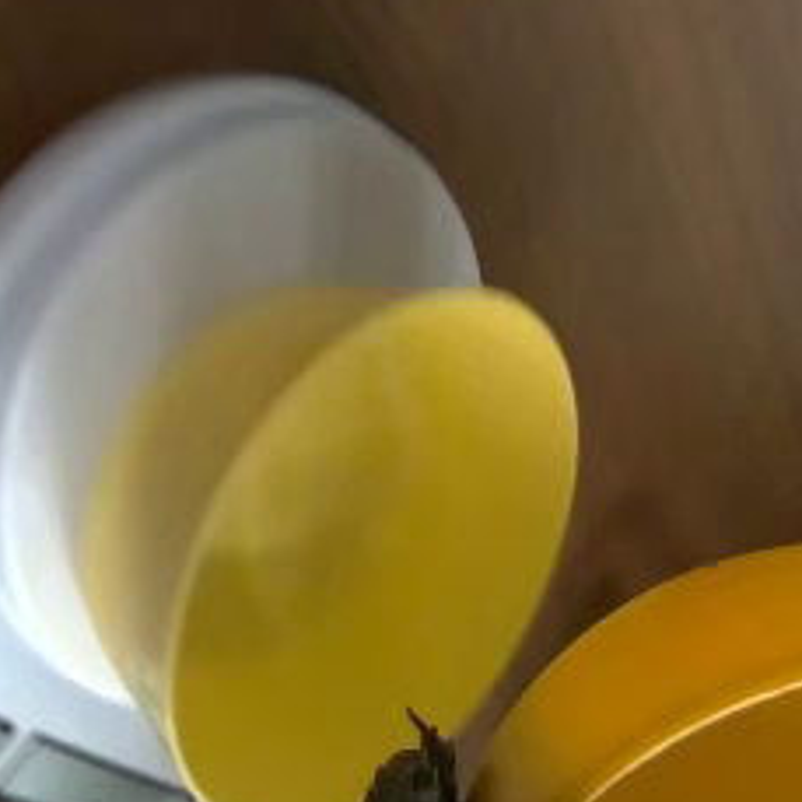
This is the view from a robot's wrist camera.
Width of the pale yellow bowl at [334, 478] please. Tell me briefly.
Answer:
roughly 11.3 cm
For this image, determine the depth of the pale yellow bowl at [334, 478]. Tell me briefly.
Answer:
27.7 cm or so.
